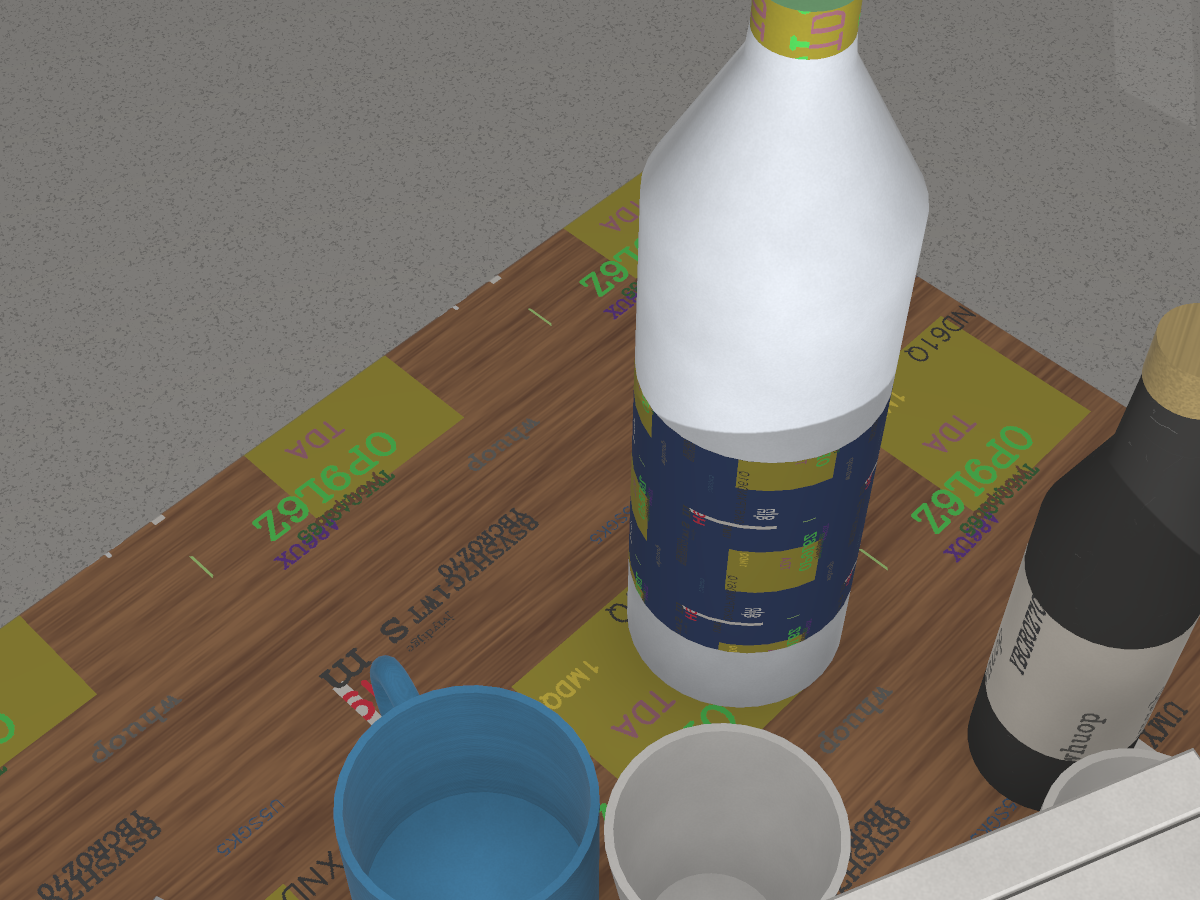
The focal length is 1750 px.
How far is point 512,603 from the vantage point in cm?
71.8

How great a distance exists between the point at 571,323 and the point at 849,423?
10.80 inches

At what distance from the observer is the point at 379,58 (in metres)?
1.930

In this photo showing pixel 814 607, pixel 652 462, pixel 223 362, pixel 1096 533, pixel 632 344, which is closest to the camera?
pixel 1096 533

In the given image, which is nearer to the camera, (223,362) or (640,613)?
(640,613)

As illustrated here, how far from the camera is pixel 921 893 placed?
1.202 ft

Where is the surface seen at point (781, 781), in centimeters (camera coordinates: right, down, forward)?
(6.1, 11.2, 59.0)

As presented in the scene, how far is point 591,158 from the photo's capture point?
1.829m

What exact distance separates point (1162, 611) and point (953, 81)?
1445 mm

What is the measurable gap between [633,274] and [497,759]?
0.930 feet

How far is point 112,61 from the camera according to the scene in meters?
1.924

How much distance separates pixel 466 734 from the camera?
626mm

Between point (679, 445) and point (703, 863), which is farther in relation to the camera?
point (703, 863)

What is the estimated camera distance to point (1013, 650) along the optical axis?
61.1cm

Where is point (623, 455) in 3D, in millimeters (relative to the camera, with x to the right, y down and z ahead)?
(10, 2, 767)

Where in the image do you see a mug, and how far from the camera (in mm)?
[466,798], 658 mm

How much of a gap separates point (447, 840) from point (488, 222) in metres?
1.183

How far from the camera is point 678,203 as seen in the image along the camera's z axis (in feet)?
1.686
